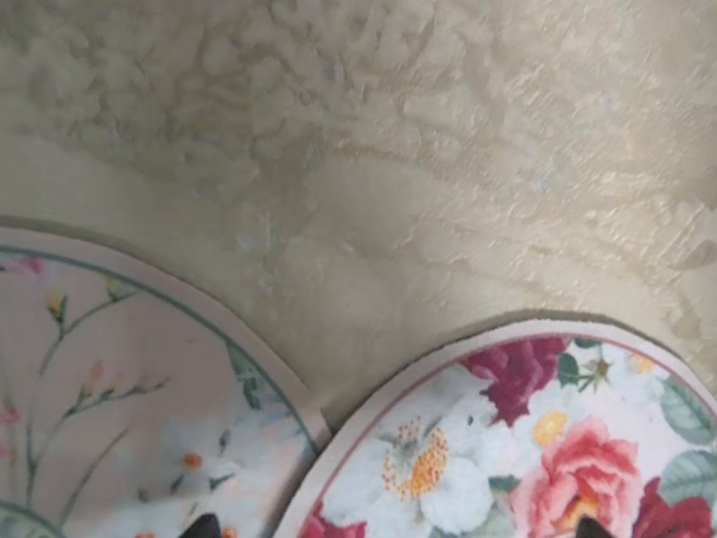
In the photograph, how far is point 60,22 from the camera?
0.368ft

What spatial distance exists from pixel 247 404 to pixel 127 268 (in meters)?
0.040

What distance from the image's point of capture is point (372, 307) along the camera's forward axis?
0.117 meters

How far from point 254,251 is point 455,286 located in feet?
0.177

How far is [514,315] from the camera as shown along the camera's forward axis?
12.2 centimetres

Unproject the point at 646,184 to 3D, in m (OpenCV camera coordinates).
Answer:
(0.092, -0.025, 0.129)

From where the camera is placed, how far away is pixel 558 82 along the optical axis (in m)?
0.127

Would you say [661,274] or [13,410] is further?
[661,274]

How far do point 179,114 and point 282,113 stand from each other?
0.94 inches

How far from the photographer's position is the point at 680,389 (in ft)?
0.418

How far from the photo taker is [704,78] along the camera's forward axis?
0.439 feet

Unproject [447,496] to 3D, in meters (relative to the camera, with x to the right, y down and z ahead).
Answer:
(0.025, 0.059, 0.116)

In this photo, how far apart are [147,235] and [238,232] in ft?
0.065

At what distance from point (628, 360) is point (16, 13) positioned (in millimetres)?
179

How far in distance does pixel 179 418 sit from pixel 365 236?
0.199ft

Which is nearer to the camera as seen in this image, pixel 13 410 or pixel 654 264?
pixel 13 410

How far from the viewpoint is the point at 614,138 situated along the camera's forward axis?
129mm

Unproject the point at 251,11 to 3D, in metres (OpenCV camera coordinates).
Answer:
(-0.026, -0.060, 0.118)

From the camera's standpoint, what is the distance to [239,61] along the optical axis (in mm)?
117

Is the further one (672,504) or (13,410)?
(672,504)

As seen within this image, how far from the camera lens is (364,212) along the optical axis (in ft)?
0.388
